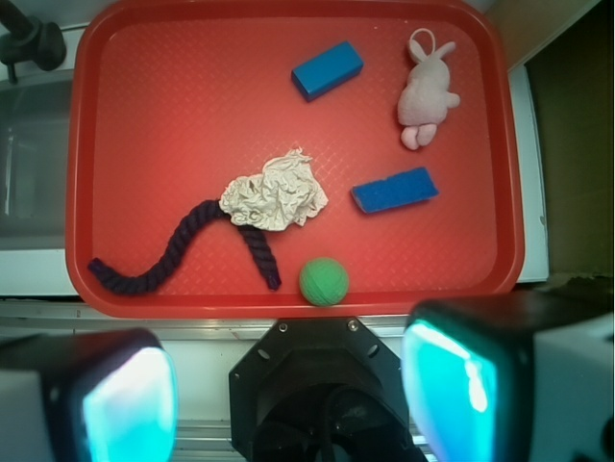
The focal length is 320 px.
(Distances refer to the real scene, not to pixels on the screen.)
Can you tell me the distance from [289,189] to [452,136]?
0.167 meters

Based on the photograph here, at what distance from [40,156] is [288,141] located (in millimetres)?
241

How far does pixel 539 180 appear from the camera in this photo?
301 mm

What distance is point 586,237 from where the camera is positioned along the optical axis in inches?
10.14

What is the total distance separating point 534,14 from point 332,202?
0.239 m

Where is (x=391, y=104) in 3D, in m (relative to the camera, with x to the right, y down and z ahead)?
(0.094, -0.123, 0.294)

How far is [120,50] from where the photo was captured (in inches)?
11.48

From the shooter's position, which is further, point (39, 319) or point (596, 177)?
point (39, 319)

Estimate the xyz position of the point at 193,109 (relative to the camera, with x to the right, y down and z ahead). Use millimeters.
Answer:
(-91, -117, 289)

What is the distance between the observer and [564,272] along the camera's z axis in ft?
0.925

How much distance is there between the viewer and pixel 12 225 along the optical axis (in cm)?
28.6

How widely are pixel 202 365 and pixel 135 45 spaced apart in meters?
0.307

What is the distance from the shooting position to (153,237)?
0.282 m

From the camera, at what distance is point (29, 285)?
28.2cm

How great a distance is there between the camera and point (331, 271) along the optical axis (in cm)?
25.2

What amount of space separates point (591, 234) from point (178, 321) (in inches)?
14.60

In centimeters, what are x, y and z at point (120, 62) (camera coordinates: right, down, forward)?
(-16.5, -16.7, 29.1)

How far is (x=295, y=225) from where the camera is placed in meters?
0.285

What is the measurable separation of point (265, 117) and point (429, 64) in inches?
5.98

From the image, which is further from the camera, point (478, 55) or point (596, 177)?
point (478, 55)
